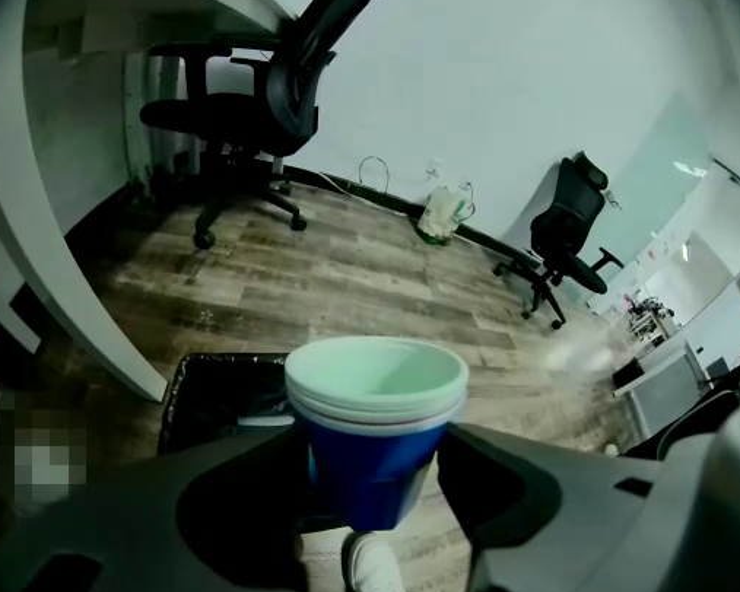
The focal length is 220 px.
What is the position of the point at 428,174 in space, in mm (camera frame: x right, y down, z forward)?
(360, -775, 1300)

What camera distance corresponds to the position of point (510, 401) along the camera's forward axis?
0.699 m

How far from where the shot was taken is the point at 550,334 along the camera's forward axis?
1.194 metres

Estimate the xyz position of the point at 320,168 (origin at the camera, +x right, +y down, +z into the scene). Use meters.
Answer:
(-0.295, -0.765, 1.234)

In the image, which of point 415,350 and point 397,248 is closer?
point 415,350

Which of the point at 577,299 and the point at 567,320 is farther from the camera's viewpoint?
the point at 577,299

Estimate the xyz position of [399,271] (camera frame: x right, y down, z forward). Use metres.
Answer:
(0.130, -0.109, 0.987)

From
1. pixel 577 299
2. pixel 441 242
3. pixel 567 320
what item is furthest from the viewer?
pixel 577 299

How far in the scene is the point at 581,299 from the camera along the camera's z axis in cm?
192.0

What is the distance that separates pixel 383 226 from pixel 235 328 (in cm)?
94.6

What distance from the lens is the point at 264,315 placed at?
604mm

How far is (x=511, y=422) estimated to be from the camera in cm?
63.6

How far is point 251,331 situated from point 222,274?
0.241 metres

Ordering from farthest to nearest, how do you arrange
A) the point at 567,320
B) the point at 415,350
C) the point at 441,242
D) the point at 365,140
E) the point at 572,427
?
the point at 567,320 > the point at 441,242 > the point at 365,140 > the point at 572,427 > the point at 415,350

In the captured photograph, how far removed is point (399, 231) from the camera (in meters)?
1.275

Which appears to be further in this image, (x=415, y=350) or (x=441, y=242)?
(x=441, y=242)

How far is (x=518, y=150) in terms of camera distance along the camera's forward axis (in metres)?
1.163

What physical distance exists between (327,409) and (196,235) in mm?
877

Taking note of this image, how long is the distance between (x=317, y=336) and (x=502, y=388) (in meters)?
0.716

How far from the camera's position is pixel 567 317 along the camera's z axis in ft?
5.107

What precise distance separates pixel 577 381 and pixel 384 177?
5.679ft

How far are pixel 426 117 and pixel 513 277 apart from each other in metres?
1.256

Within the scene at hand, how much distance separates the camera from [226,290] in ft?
2.005
